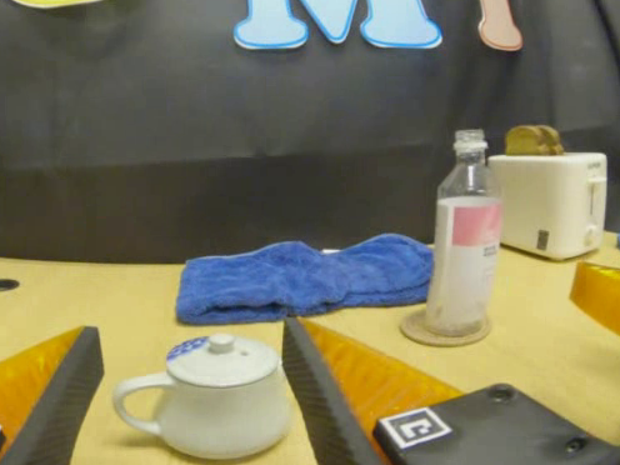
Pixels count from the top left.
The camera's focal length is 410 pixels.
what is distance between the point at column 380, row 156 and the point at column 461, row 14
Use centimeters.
41.0
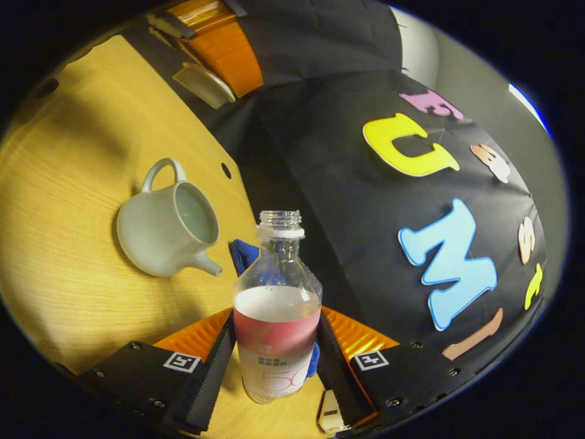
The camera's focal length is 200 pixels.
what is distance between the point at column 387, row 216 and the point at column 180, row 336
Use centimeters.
49.2
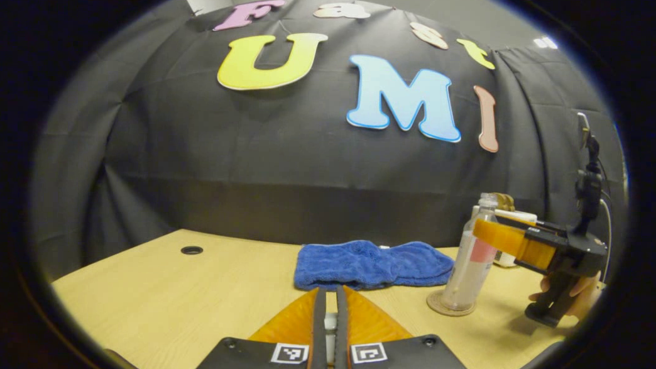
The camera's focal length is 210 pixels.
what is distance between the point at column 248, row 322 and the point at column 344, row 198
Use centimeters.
43.1
